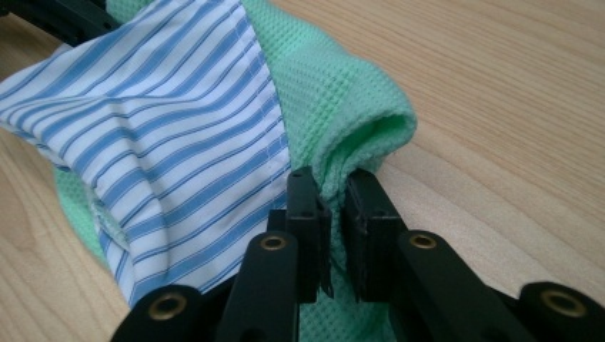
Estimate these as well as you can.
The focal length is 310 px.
What's the camera's distance to the surface at 42,22?
a. 7.3 centimeters
b. 12.9 centimeters
c. 4.1 centimeters
Answer:
b
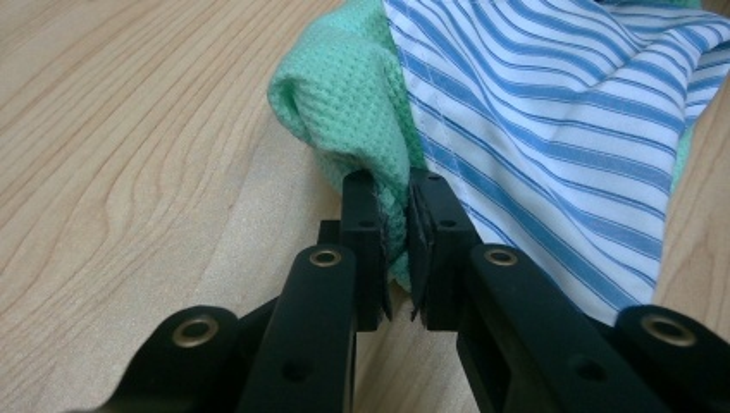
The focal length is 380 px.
What's the camera's distance to the surface at 340,336?
a. 5.6 centimeters
b. 8.3 centimeters
c. 2.6 centimeters
d. 3.8 centimeters
Answer:
a
